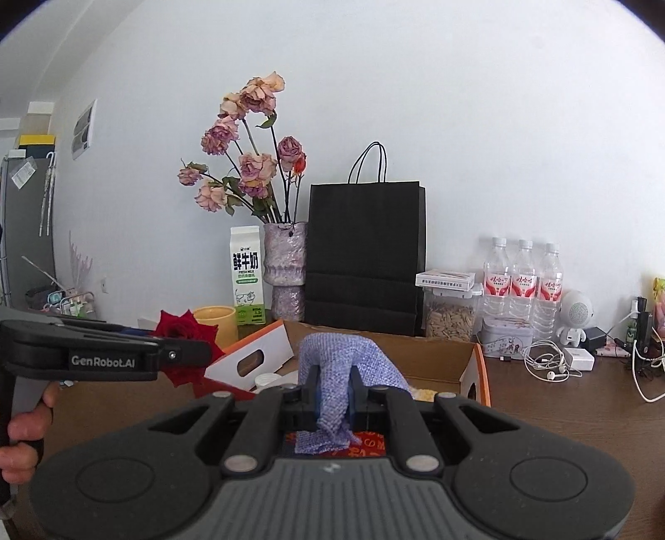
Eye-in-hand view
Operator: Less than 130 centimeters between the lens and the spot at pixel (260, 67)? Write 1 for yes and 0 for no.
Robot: 1
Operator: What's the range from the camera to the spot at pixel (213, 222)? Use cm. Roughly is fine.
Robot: Somewhere near 92 centimeters.
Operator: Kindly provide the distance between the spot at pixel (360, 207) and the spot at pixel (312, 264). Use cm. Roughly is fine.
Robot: Roughly 17 centimeters.
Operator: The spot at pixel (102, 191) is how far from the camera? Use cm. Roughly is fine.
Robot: Looks like 122 centimeters.
